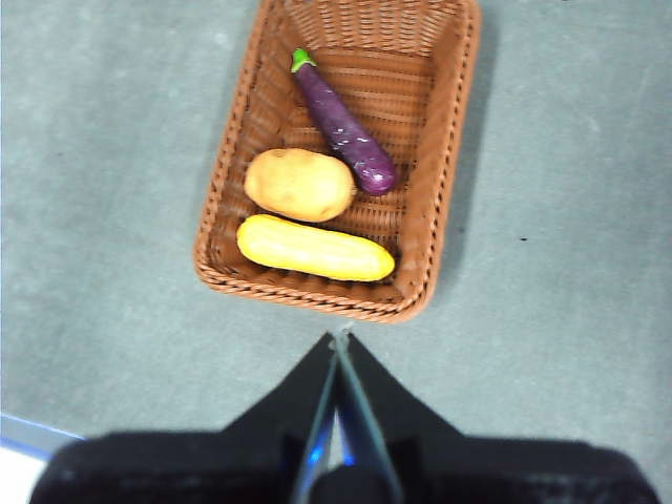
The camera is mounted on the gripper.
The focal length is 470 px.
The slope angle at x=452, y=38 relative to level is 65°.
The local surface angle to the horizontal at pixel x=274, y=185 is 22°.
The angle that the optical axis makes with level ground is 75°.
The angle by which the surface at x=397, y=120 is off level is 1°.
